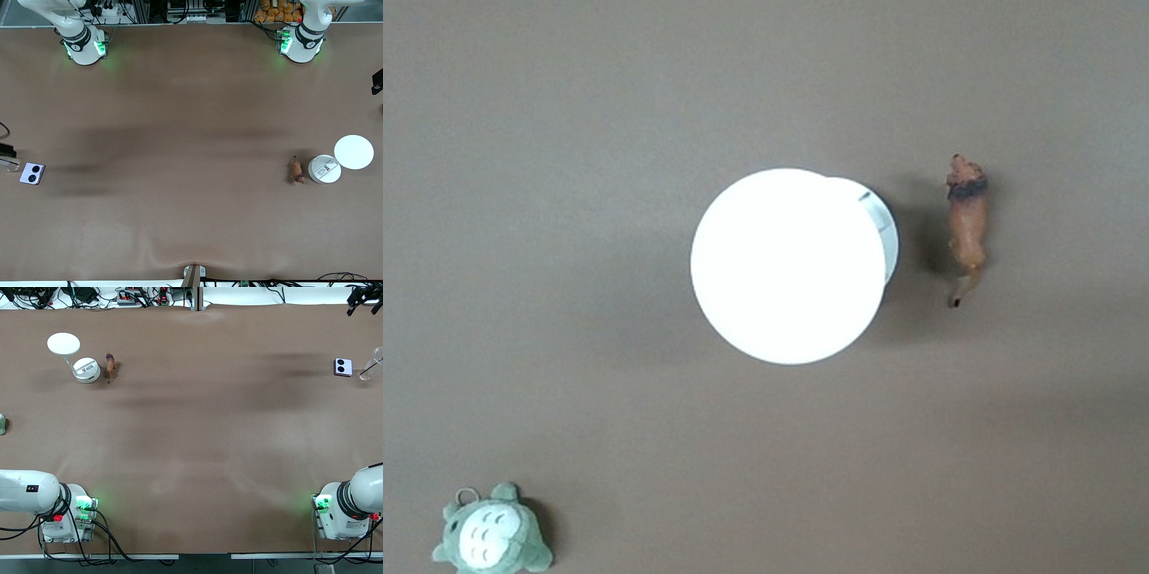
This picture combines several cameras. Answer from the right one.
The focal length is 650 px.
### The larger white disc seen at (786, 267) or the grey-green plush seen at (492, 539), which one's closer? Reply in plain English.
The larger white disc is closest.

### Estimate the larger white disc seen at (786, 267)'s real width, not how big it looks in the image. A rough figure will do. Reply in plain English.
Maybe 116mm.

